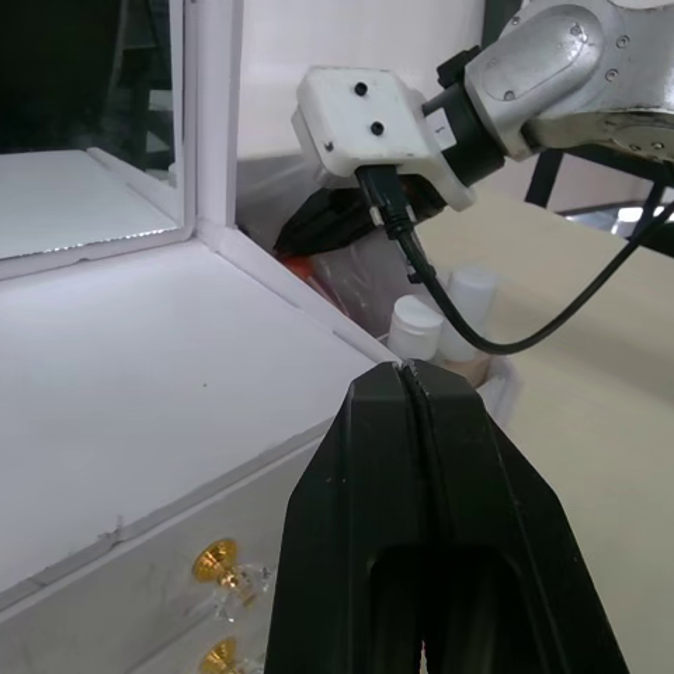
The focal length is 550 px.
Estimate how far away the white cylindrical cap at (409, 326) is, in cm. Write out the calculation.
Real span: about 2.1 cm
Opposite edges: (390, 322), (438, 334)
Span in pixels = sqrt((438 - 390)^2 + (334 - 322)^2) = 49 px
Depth = focal length * real span / span in pixels = 550 * 2.1 / 49 = 23.6 cm
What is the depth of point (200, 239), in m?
0.247
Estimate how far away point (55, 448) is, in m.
0.142
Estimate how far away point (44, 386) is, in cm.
16.2
